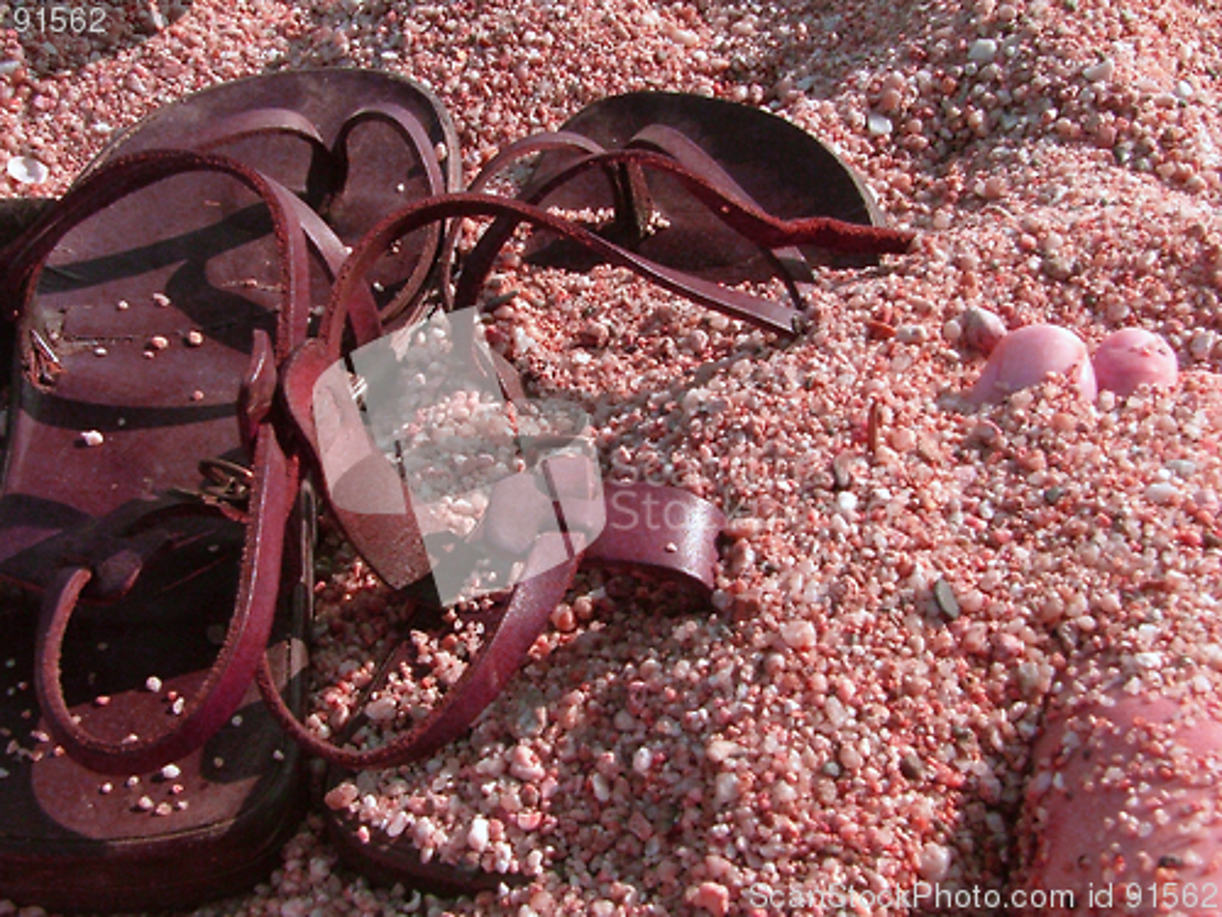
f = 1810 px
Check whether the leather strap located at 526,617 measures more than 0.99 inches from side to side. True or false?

false

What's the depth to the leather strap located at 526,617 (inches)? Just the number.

18.0

